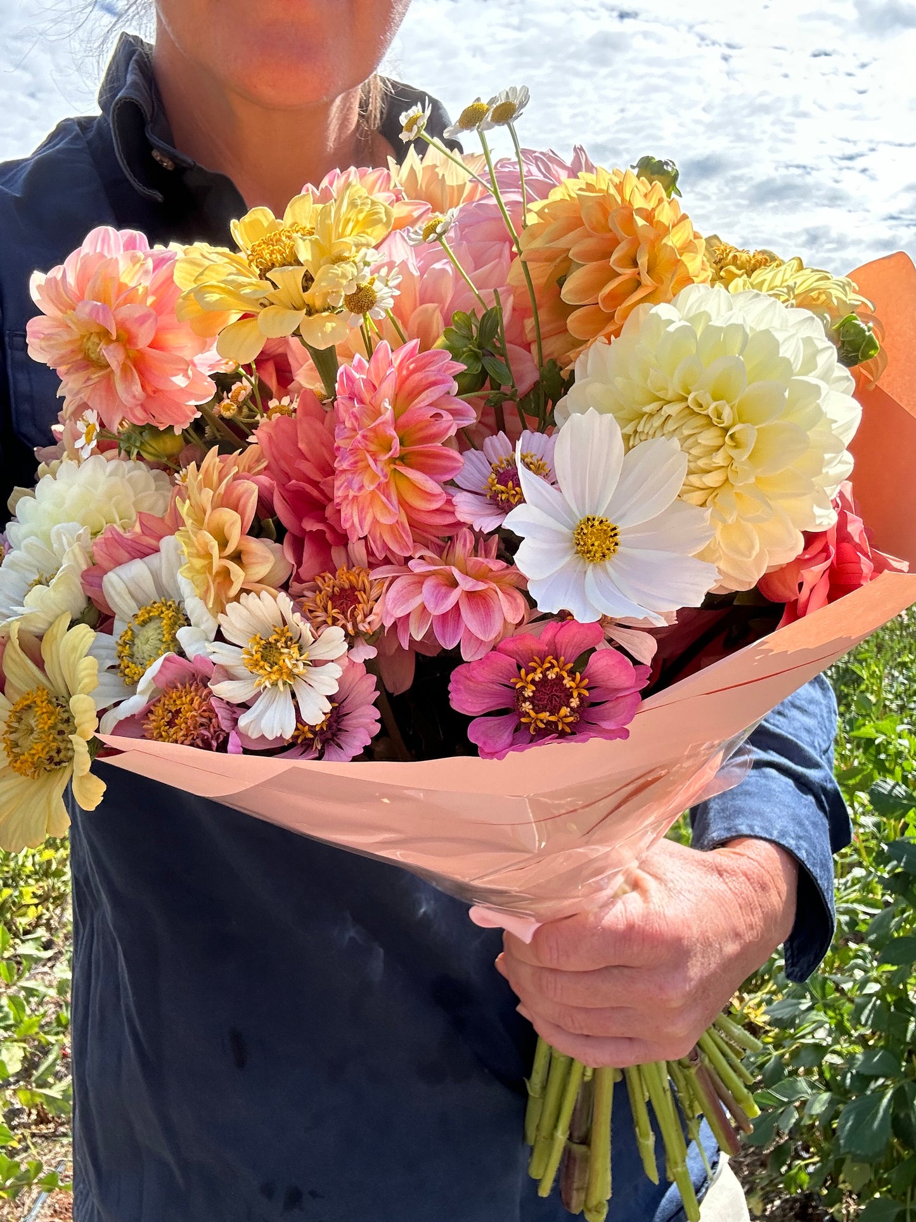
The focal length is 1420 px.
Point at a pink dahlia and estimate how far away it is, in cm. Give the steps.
Position in the image: (397, 446)
Edges: (390, 556), (407, 344)
Size in the image = √((407 − 390)² + (556 − 344)²) = 213 px
Physical size ≈ 7.4 cm
Depth = focal length × physical size / size in the image = 1420 × 7.4 / 213 = 49.3 cm
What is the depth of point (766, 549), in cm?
49.9
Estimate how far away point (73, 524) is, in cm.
53.5
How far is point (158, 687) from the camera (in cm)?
50.5
